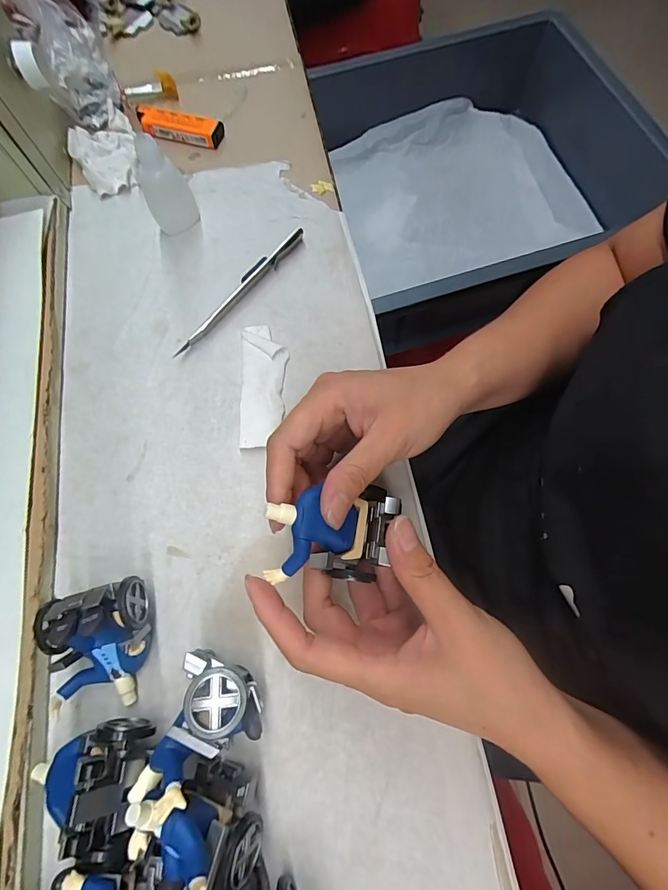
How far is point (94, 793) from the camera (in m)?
0.166
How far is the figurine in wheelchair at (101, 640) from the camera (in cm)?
21.1
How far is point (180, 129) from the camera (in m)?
0.346
